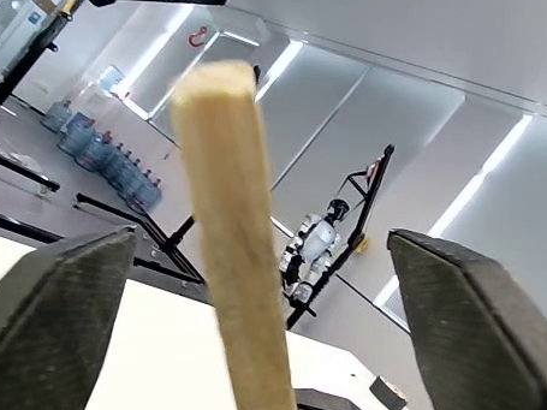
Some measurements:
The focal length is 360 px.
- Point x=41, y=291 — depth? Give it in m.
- Roughly 0.061 m from the viewpoint.
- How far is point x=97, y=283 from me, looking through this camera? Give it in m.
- It's about 0.079 m away.
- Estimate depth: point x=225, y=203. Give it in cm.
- The camera is 6.5 cm from point x=225, y=203.
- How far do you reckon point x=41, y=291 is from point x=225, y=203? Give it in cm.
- The distance is about 3.4 cm.
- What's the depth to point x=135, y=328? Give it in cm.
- It's roughly 44.7 cm from the lens.
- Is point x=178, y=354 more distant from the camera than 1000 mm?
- no
